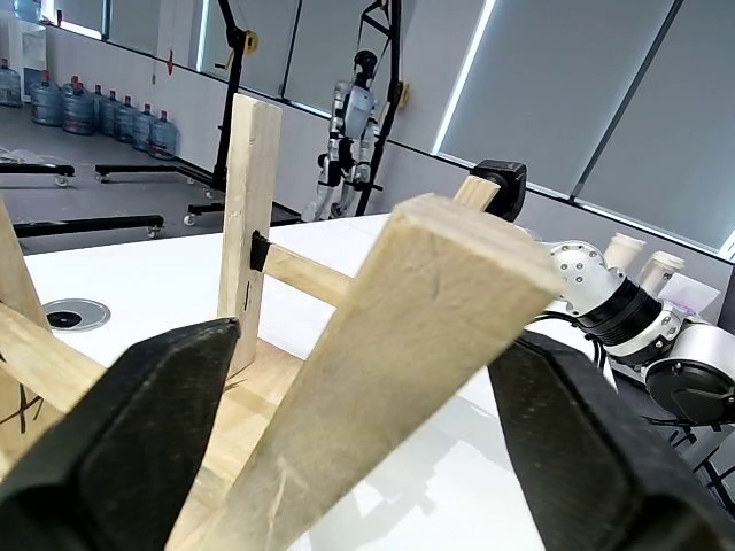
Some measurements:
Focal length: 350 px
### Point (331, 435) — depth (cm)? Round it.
9 cm

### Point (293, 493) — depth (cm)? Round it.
10 cm

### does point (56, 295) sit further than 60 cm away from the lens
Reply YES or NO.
NO

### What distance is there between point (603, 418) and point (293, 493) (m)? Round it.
0.08 m

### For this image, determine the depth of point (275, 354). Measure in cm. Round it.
36 cm

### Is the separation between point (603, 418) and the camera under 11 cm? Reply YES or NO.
YES

